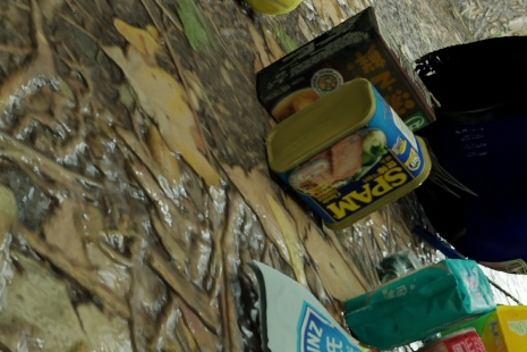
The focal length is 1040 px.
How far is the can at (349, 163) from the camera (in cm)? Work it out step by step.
Edges: (286, 187), (401, 118)
True size parallel to the image plane ≈ 10.4 cm
Apparent size = √((401 - 286)² + (187 - 118)²) = 134 px
Depth = focal length · true size / apparent size = 1040 · 10.4 / 134 = 80.7 cm
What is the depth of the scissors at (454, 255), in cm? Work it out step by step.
Edges: (413, 226), (520, 303)
True size parallel to the image plane ≈ 14.1 cm
Apparent size = √((520 - 413)² + (303 - 226)²) = 132 px
Depth = focal length · true size / apparent size = 1040 · 14.1 / 132 = 111.1 cm
